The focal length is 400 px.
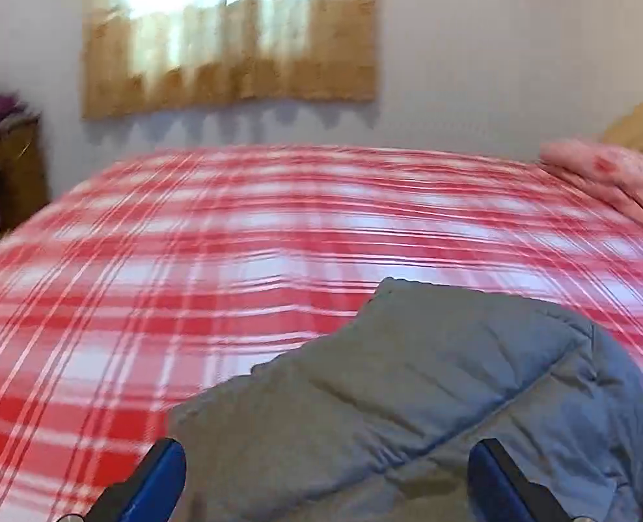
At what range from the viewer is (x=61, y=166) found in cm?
190.1

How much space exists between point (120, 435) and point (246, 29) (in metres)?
1.911

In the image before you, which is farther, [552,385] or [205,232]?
[205,232]

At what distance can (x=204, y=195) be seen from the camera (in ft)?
2.410

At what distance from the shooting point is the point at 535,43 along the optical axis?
1729 millimetres

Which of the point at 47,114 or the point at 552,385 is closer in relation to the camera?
the point at 552,385

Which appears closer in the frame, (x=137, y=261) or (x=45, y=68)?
(x=137, y=261)

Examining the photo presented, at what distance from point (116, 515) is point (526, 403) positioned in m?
0.135

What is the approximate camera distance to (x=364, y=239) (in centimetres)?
54.4

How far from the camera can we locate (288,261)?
1.558ft

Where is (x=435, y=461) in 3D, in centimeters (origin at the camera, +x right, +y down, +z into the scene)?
(3.7, 6.3, 11.4)

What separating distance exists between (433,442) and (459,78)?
6.952 feet

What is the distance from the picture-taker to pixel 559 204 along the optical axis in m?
0.795

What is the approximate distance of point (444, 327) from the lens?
6.12 inches

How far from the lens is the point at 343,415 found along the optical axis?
0.129m

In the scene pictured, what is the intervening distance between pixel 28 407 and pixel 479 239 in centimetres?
59.0

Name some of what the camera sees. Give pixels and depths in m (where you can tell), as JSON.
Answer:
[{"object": "red plaid bed", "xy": [192, 274], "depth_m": 0.450}, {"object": "grey-blue quilted jacket", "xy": [387, 437], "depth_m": 0.119}, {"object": "pink pillow", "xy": [641, 196], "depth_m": 0.783}, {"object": "curtained window", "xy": [231, 13]}]

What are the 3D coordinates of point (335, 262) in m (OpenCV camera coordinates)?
(0.017, 0.002, 0.479)
